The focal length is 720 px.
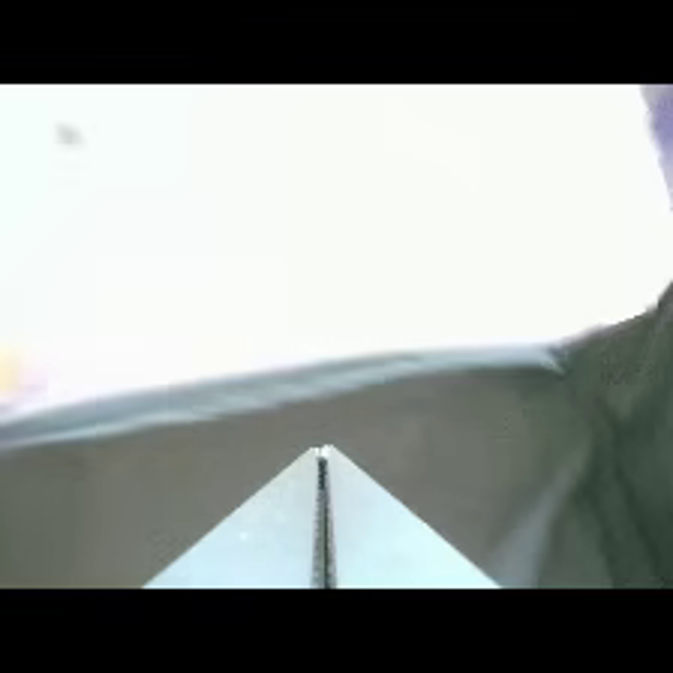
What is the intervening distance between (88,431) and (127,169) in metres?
0.149

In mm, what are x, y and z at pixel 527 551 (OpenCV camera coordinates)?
(121, 115, 408)

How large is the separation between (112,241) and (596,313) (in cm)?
31.1

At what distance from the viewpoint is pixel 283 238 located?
427 millimetres

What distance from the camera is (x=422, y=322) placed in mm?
439

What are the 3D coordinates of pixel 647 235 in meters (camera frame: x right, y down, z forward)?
(0.236, -0.080, 0.510)

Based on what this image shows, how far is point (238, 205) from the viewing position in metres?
0.423

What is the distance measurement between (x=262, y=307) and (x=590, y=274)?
0.229m

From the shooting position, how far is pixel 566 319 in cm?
47.0

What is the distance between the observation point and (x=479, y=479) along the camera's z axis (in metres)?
0.418

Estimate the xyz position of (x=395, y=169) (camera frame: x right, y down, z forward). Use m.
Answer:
(0.052, -0.114, 0.460)

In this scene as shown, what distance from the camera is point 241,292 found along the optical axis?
1.350ft

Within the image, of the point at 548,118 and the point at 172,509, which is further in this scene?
the point at 548,118

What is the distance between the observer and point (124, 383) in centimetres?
38.1

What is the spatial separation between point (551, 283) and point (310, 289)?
166 millimetres

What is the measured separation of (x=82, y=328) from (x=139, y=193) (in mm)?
85

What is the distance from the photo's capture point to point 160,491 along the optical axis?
37.0 cm

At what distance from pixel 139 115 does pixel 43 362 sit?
0.154 m

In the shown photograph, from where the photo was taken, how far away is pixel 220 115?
433 millimetres
